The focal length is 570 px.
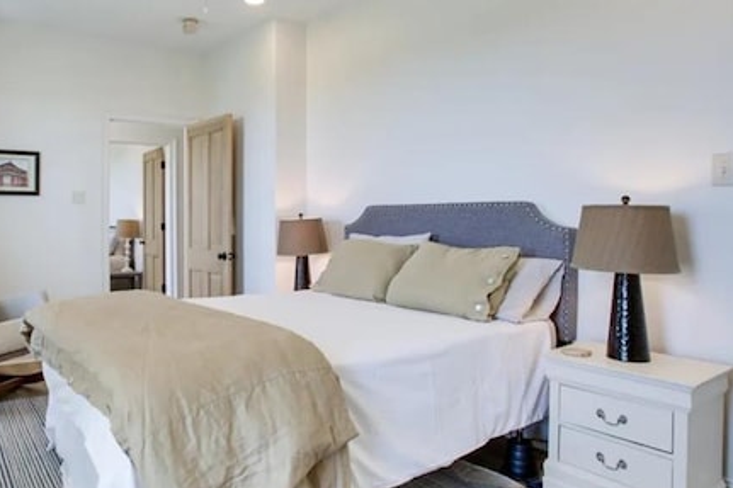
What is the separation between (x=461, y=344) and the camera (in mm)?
2214

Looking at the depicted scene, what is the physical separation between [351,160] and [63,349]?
97.7 inches

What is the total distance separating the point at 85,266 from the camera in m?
4.68

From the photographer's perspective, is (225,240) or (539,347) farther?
(225,240)

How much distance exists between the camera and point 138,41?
15.8 ft

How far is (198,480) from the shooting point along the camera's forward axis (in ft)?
4.60

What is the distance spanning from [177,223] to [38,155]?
5.10 feet

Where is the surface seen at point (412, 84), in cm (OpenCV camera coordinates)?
(28, -99, 357)

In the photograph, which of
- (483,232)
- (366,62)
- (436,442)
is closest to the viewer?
(436,442)

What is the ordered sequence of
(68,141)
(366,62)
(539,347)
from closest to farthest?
(539,347), (366,62), (68,141)

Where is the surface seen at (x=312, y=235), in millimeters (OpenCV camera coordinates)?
(-385, -60, 3956)

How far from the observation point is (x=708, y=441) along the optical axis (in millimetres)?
2194

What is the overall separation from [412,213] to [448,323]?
1.12 meters

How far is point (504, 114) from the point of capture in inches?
121

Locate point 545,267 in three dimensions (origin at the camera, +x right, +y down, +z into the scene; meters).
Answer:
(0.82, 0.11, 2.74)

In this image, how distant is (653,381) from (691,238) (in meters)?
0.66

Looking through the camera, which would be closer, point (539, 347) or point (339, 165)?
point (539, 347)

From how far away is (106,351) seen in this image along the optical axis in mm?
1721

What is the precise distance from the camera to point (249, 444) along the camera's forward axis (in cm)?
150

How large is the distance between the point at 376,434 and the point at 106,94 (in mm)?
4103

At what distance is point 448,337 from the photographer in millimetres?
2239

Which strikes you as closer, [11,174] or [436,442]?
[436,442]

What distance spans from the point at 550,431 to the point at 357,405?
3.19 feet
